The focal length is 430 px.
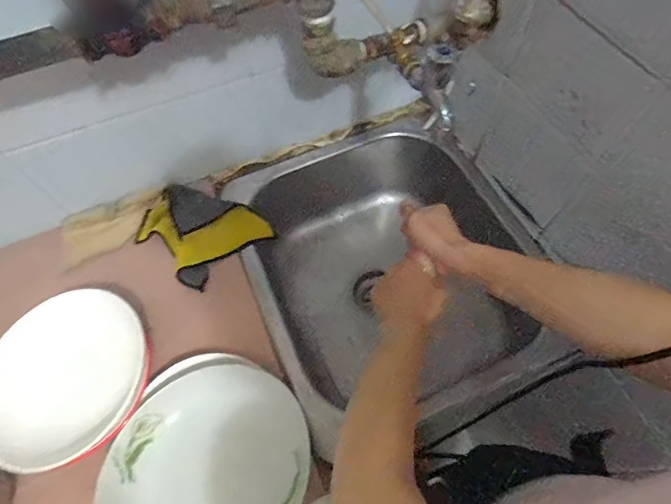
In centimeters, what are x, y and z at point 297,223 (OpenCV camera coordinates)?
(-6.7, -5.0, 74.5)

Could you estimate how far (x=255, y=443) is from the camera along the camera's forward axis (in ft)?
1.383

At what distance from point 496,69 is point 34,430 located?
62.8 centimetres

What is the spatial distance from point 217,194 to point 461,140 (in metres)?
0.360

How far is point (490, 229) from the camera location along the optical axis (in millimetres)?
600

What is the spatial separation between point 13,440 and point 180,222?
299 mm

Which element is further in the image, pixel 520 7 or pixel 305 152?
pixel 305 152

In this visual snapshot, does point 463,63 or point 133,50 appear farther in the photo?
point 463,63

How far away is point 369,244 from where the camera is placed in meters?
0.774

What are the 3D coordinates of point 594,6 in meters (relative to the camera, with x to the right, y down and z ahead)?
(0.217, -0.206, 0.358)

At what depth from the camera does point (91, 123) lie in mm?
512

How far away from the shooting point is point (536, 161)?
0.517 m

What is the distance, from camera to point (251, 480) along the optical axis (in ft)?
1.327

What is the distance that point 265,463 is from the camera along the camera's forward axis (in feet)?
1.351

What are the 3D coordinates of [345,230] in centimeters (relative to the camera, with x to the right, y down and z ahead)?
(1.9, -3.9, 76.4)

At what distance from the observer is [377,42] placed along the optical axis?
458mm

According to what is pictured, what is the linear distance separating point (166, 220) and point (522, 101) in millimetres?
475

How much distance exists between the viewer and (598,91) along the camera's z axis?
0.404 meters

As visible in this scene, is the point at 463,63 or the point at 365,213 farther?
the point at 365,213

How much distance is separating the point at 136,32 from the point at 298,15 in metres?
0.145

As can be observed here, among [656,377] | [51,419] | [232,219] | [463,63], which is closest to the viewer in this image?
[656,377]

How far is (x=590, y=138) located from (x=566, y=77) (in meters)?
0.067

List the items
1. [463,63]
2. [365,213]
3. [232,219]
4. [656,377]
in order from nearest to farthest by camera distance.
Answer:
[656,377] → [463,63] → [232,219] → [365,213]
